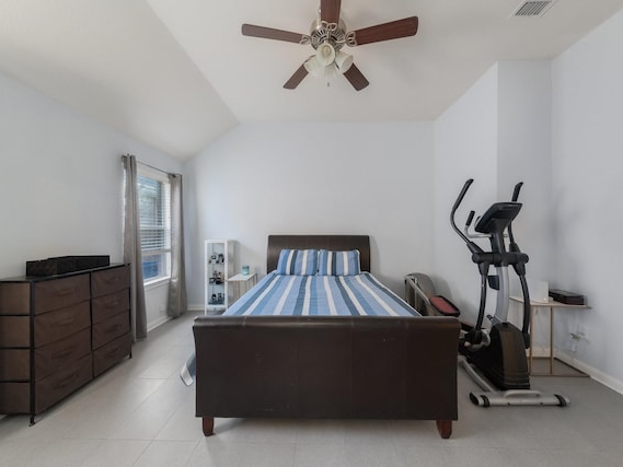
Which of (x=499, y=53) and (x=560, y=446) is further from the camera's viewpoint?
(x=499, y=53)

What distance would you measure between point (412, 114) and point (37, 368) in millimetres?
4494

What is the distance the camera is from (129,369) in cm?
240

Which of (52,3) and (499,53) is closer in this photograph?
(52,3)

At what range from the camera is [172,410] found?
1.84 meters

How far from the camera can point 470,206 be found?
9.42ft

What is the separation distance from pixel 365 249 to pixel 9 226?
3.48 metres

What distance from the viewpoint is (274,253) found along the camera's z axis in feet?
12.3

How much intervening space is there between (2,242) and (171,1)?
209 cm

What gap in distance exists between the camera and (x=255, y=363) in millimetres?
1535

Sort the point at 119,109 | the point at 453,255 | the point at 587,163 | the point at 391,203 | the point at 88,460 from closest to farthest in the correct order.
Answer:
1. the point at 88,460
2. the point at 587,163
3. the point at 119,109
4. the point at 453,255
5. the point at 391,203

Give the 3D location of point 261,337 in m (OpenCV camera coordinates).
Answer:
(-0.30, 0.62, 1.52)

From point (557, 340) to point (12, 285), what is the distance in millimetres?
4482

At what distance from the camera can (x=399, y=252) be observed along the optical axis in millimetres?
3769

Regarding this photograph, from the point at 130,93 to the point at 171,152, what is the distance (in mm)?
1245

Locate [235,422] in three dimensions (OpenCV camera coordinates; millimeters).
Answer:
(-497, 1257, 1688)

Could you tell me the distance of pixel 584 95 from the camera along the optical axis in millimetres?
2170

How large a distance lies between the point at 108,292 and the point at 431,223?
395 cm

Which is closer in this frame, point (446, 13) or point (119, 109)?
point (446, 13)

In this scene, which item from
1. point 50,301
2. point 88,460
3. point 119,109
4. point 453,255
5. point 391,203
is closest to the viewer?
point 88,460

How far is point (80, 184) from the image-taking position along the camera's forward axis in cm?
244

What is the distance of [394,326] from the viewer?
148 centimetres

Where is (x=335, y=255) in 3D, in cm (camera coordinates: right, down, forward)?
(35, 31, 354)
